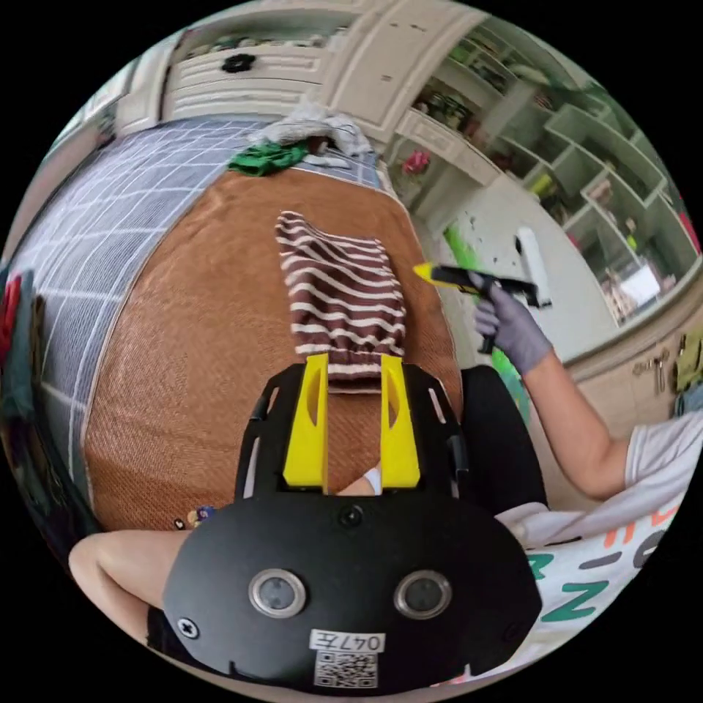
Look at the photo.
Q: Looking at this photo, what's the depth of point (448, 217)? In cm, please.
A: 193.9 cm
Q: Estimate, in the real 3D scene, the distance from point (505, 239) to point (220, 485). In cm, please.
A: 226.1 cm
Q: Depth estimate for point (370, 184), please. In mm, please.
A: 855 mm
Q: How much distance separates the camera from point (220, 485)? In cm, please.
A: 25.4 cm
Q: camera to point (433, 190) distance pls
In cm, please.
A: 194.3 cm
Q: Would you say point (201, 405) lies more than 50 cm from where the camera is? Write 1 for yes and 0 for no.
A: 0
